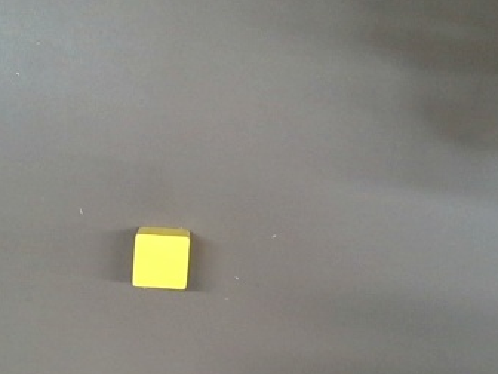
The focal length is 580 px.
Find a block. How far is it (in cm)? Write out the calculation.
Pixel: (160, 258)
Edge pixels: (132, 256), (189, 260)
Span in pixels = sqrt((189 - 132)**2 + (260 - 256)**2) = 57 px
Actual span ~ 5.2 cm
Depth = focal length * actual span / span in pixels = 580 * 5.2 / 57 = 52.9 cm
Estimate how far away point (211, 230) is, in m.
0.569
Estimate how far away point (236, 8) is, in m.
0.534
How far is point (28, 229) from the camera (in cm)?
57.1
